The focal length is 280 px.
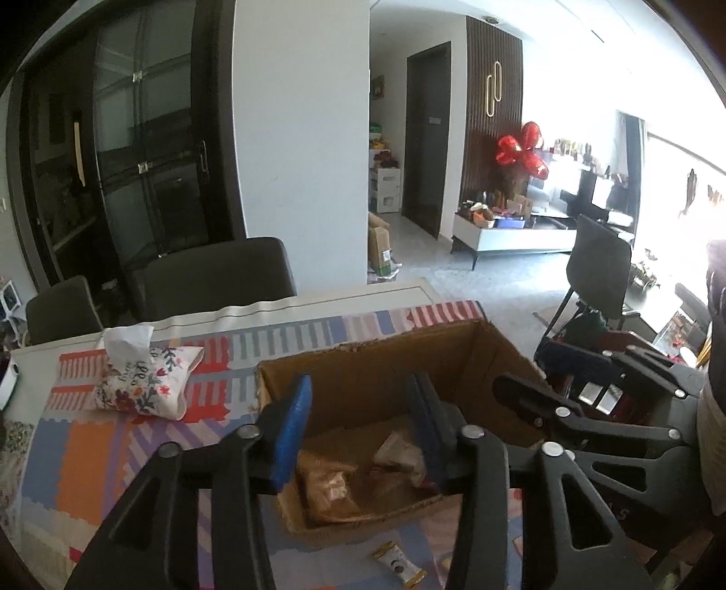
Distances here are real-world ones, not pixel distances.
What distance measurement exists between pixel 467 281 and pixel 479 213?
572mm

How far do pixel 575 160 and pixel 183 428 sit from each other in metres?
3.797

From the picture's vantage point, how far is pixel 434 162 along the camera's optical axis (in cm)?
260.2

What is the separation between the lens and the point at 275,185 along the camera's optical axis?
3.686 feet

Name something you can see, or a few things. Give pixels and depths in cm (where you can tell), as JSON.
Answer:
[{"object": "patterned tablecloth", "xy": [90, 458]}, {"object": "open cardboard box", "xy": [453, 349], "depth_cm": 29.0}]

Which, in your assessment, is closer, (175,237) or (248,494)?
(248,494)

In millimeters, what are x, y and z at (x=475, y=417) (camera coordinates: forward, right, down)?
(314, 147, 138)

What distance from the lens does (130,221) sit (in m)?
1.039

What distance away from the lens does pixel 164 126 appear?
85.0 centimetres

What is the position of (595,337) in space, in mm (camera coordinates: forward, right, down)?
(409, 472, 58)

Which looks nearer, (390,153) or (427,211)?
(427,211)

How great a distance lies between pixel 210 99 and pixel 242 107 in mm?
201

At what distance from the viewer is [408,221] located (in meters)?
3.243

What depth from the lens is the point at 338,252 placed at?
141.5 cm

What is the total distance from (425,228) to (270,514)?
3.175 m

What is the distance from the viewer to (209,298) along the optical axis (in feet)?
1.849

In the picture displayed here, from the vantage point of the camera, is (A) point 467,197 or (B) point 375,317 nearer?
(B) point 375,317

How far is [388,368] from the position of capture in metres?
0.274
